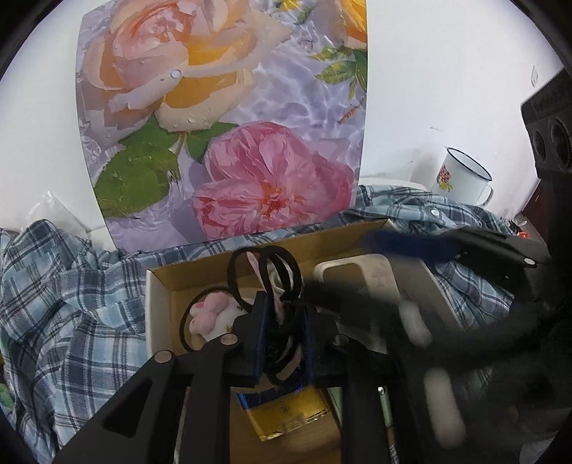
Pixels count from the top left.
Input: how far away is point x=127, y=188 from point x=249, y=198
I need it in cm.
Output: about 12.9 centimetres
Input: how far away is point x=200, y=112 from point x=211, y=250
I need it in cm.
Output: about 13.7 centimetres
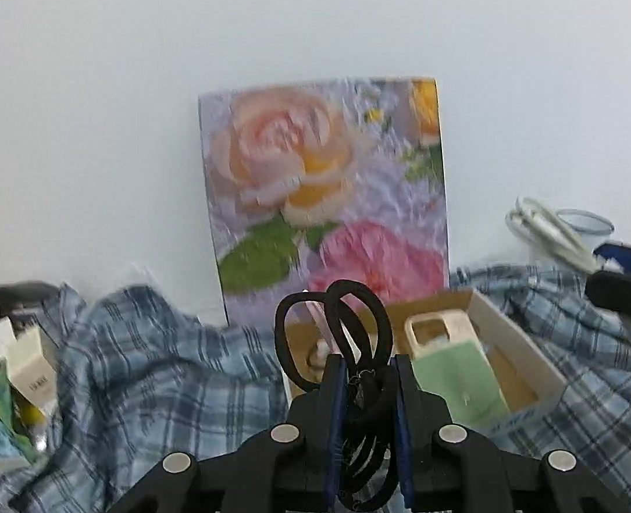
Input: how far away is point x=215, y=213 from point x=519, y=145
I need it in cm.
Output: about 46.8 centimetres
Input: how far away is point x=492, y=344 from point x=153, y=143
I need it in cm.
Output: about 48.0 centimetres
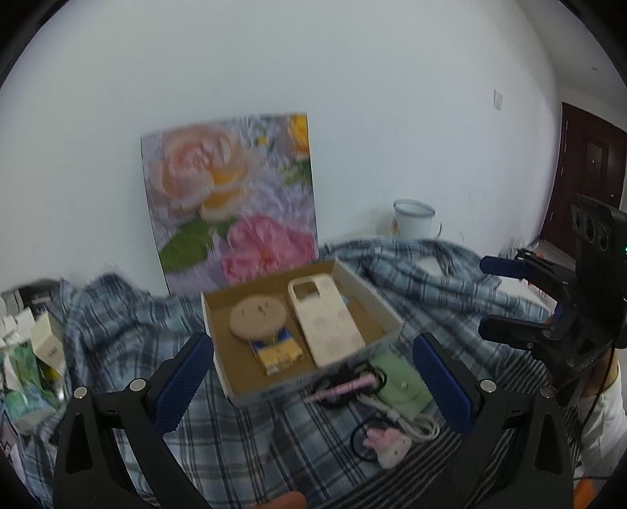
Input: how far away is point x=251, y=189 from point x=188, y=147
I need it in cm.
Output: about 13.5 centimetres
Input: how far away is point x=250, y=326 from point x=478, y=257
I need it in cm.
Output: about 49.3 centimetres
